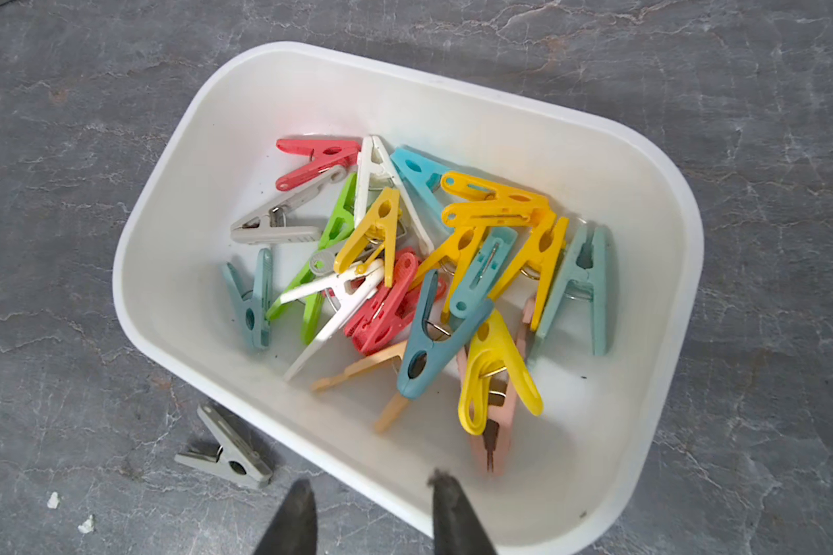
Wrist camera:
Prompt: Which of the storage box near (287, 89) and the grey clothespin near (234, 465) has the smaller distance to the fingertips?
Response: grey clothespin

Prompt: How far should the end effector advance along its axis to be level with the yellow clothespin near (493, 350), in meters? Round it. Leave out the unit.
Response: 0.10

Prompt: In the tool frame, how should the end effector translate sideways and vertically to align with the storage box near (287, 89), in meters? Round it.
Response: 0.05 left, 0.05 up

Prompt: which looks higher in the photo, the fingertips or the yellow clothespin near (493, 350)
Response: the yellow clothespin near (493, 350)

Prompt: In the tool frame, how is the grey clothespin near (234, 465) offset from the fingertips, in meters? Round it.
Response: 0.07 left, 0.11 down, 0.10 forward

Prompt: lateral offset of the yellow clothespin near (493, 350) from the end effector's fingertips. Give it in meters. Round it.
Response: 0.06 right

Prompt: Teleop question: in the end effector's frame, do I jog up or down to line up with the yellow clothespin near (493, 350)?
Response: down

